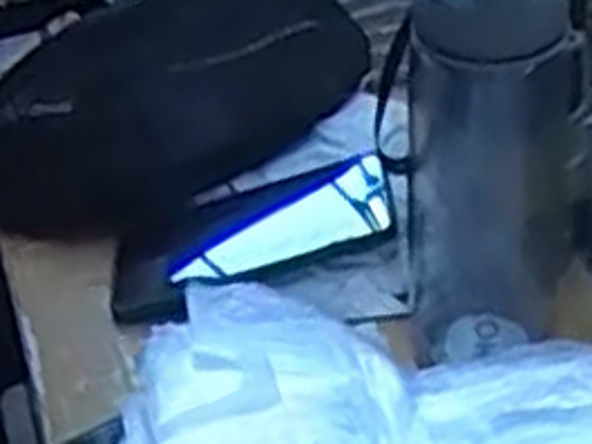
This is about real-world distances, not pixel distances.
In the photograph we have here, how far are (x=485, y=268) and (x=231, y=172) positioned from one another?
0.638ft

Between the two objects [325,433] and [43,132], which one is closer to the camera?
[325,433]

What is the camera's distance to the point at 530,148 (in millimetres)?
683

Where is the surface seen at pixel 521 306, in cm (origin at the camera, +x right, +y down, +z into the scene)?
(11.6, 4.4, 72.4)

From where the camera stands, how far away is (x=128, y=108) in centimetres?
87.1

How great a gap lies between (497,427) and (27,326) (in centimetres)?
29.5

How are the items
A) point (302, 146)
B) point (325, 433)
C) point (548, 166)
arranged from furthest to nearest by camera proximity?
point (302, 146), point (548, 166), point (325, 433)

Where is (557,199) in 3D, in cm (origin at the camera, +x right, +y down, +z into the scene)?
(13.2, -1.1, 71.3)

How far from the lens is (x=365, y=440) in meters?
0.629

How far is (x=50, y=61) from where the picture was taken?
33.64 inches

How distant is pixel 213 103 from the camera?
87.4 cm

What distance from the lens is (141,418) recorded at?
25.87 inches

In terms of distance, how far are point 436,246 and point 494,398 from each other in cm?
11.9

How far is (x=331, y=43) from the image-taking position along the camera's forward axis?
87.1cm

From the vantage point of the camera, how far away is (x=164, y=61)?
86.0cm

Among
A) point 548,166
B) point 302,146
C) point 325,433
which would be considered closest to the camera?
point 325,433

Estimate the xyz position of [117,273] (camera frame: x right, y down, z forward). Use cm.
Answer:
(-10.3, 3.0, 81.6)

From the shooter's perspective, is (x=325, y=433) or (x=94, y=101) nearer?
(x=325, y=433)

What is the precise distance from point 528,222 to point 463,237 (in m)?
0.047

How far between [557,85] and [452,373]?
146mm

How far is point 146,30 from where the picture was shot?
84.6cm

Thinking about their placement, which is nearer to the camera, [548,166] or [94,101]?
[548,166]

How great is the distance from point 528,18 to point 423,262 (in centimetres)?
20.4
